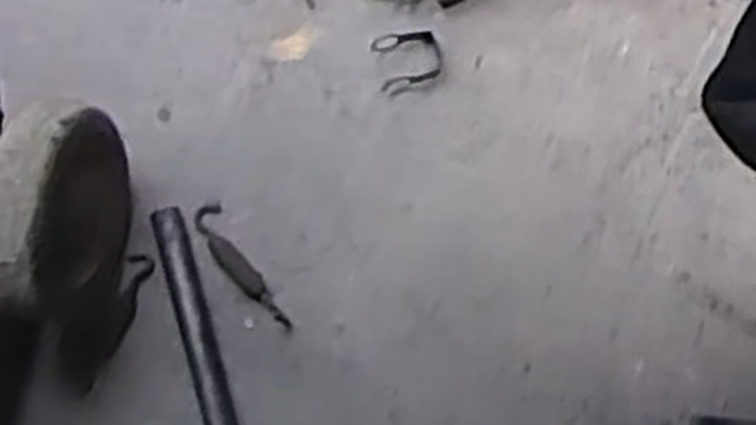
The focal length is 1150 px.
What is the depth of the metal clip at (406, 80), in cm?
98.6
